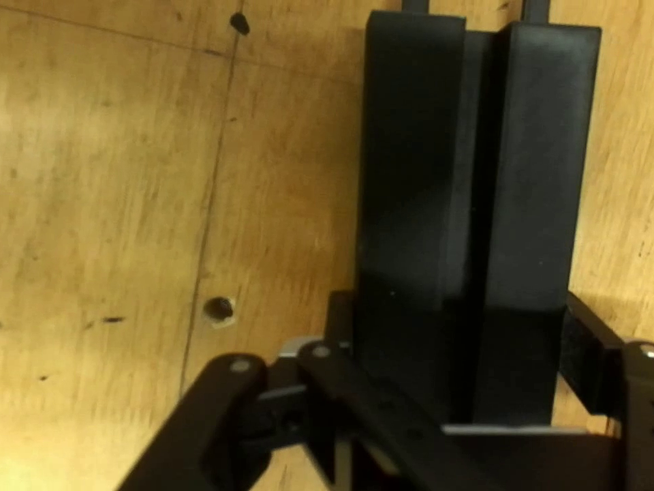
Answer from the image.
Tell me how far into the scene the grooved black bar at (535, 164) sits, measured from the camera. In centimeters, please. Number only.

13.4

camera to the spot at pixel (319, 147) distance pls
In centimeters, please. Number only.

16.0

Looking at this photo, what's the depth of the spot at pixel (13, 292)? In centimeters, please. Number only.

16.6

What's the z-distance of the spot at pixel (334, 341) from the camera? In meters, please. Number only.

0.126

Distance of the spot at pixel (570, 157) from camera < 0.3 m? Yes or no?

Yes.

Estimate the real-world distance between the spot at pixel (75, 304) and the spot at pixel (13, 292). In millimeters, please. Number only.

19

